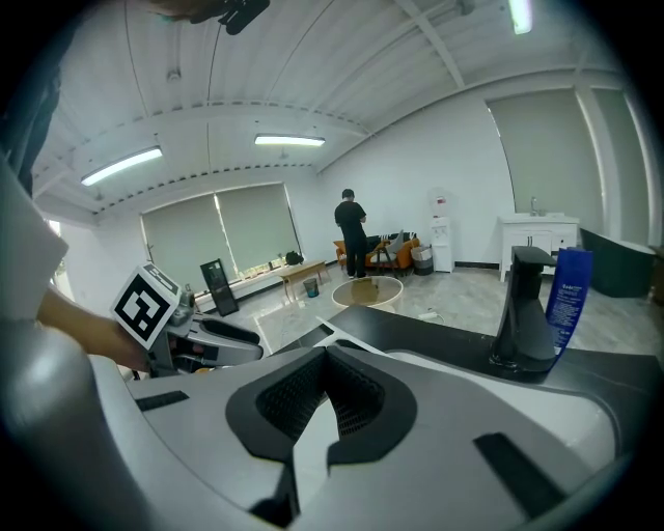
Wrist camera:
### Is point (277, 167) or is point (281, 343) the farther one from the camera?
point (277, 167)

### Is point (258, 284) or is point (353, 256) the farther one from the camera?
point (258, 284)

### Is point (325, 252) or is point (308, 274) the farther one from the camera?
point (325, 252)

